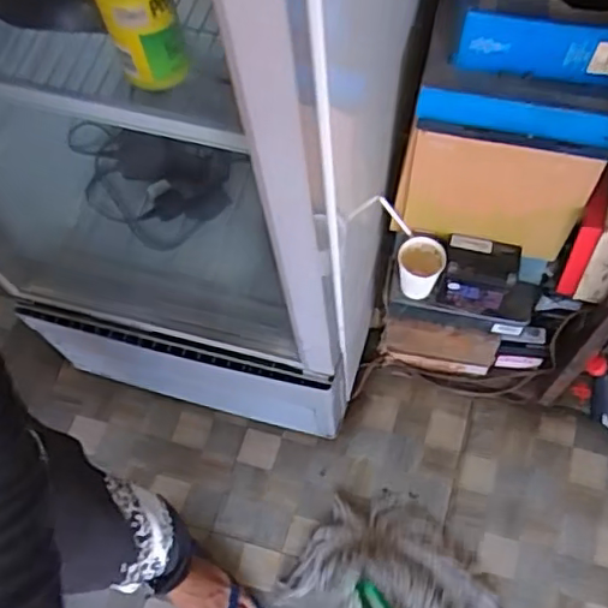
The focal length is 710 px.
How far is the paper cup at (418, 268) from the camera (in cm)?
109.8
